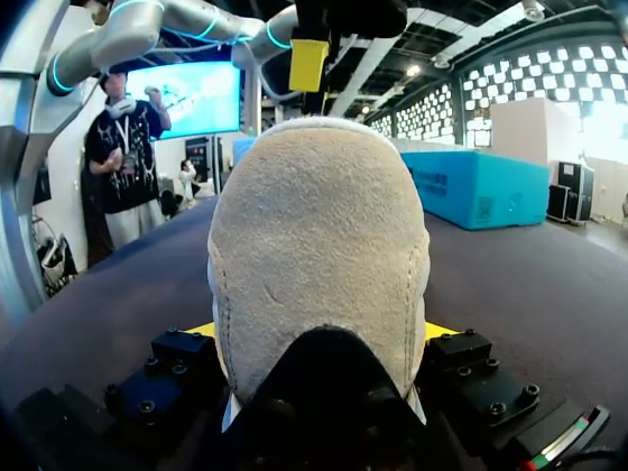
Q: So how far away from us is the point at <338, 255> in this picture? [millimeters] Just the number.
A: 62
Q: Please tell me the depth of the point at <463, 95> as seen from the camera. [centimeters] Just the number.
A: 471.1
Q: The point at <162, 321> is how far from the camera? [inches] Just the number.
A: 6.3
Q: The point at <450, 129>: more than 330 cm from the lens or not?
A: yep
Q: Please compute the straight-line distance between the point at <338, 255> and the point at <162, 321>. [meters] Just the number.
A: 0.179
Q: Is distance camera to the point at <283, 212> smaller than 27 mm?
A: nope
